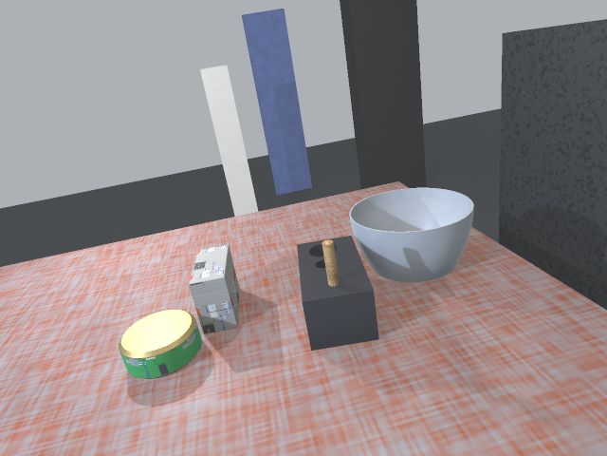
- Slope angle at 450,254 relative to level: 73°
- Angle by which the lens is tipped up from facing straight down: 68°
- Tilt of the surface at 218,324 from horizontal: 90°
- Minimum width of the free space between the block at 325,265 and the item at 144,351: 12.4 centimetres
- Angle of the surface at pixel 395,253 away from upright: 12°
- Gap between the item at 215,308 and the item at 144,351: 0.5 centimetres
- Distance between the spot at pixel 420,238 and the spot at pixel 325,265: 12.9 centimetres
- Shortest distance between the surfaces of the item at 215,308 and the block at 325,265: 8.6 centimetres
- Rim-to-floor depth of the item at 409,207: 7.9 centimetres
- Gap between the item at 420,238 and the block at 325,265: 0.6 centimetres
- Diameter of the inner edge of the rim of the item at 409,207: 15.6 centimetres
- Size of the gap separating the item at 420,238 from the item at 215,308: 16.7 centimetres
